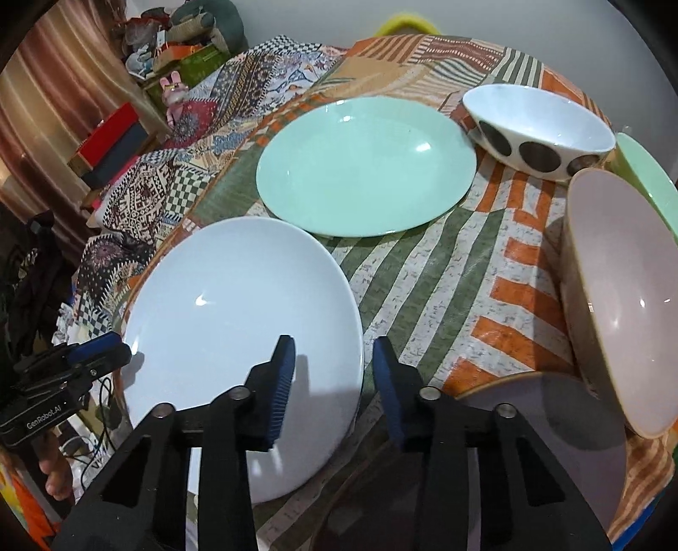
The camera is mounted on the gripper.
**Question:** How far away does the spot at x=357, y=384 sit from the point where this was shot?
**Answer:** 116 mm

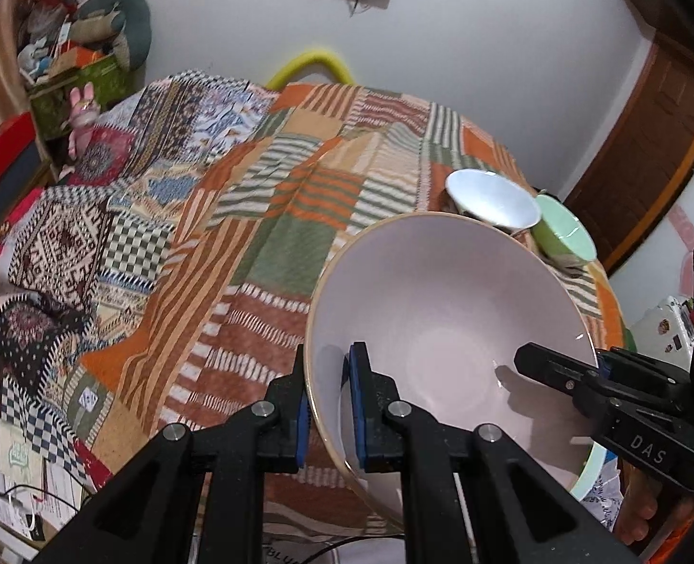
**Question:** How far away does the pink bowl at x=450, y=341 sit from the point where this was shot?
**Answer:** 159 mm

